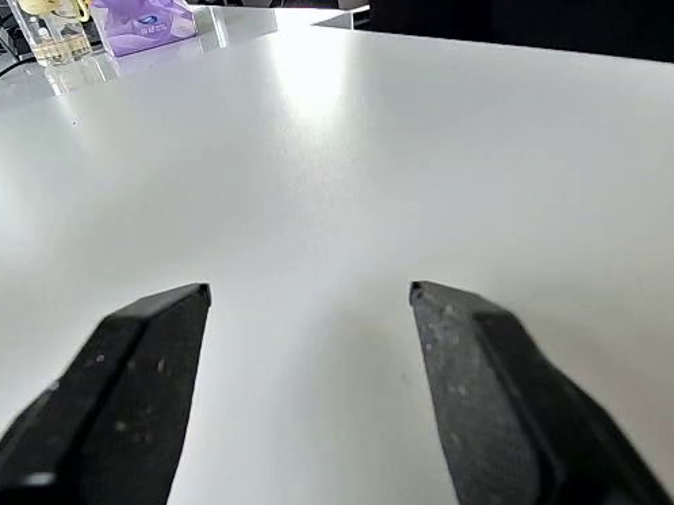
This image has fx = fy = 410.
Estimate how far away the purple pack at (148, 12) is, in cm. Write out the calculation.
Physical size ≈ 11.5 cm
Edge pixels: (97, 26), (185, 3)
Apparent size = √((185 − 97)² + (26 − 3)²) = 91 px
Distance from the camera = focal length × physical size ÷ apparent size = 410 × 11.5 ÷ 91 = 51.8 cm
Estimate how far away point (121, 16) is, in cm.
52.2
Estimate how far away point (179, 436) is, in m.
0.083
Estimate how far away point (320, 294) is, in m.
0.129
